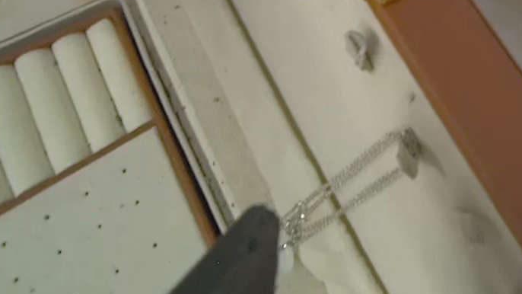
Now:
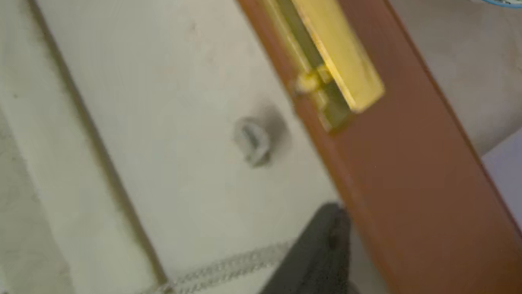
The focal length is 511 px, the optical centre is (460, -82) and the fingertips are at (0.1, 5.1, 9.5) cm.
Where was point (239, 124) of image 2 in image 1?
[346, 35]
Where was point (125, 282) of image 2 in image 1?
[302, 189]
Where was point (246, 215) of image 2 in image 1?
[366, 114]
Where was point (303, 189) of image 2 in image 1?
[398, 84]
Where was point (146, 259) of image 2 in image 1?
[313, 169]
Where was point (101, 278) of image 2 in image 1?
[288, 189]
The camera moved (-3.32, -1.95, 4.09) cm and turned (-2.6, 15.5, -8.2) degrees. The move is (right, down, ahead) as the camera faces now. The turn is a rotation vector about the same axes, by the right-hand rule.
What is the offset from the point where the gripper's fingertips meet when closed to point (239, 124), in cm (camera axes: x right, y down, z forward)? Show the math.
In image 1: (346, 35)
Lens distortion: small
With the camera's turn undone = (346, 35) rotated by (2.6, -15.5, 8.2) degrees = (173, -7)
Disparity in y = -7 − 124 = -131 px
Pixels from centre = -7 − (-82) = 75 px
Depth = (focal length × move down − pixels from centre × move ahead) ÷ disparity = (511 × (-1.95) − 75 × 4.09) ÷ (-131) = (-996.45 − 306.75) ÷ (-131) = -1303.2 ÷ (-131) = 9.9 cm
Right of the camera ≈ -4.3 cm
Down from the camera ≈ 3.7 cm
Offset = (right, down, depth) − fingertips = (-4.3, 3.7, 9.9) − (0.1, 5.1, 9.5) = (-4.4, -1.4, 0.4) cm
If I closed now, would that point be between the fingertips? maybe
